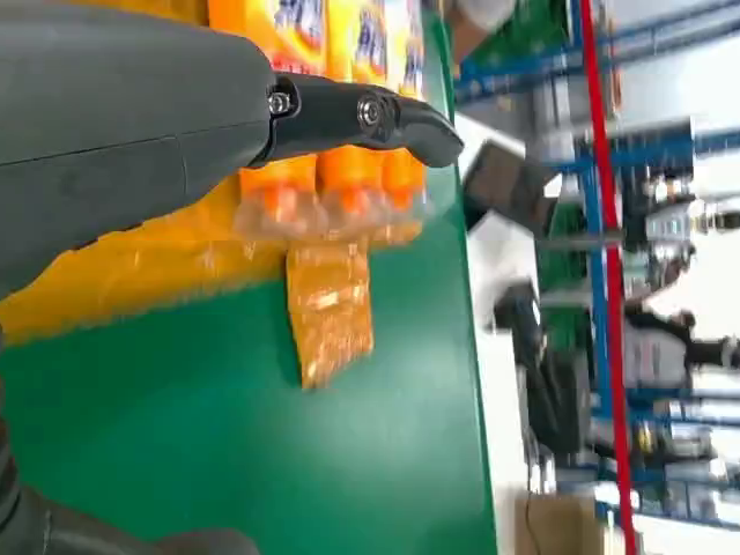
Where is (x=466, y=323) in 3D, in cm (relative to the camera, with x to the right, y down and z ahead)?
(14.3, 6.9, 75.2)

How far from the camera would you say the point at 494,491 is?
0.811 metres

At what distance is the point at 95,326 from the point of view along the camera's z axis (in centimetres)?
26.1

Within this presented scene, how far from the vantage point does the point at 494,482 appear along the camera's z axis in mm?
813

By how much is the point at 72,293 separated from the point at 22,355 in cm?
3.8

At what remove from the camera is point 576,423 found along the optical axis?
1.099m

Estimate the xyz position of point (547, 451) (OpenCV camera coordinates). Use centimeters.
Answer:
(38.0, 37.6, 108.6)

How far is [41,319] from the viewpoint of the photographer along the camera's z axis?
23.3 centimetres

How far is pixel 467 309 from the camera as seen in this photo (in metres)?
0.761

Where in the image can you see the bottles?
(337, 69)

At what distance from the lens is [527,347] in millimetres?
946

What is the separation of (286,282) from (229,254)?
72mm

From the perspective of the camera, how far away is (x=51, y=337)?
0.784 feet
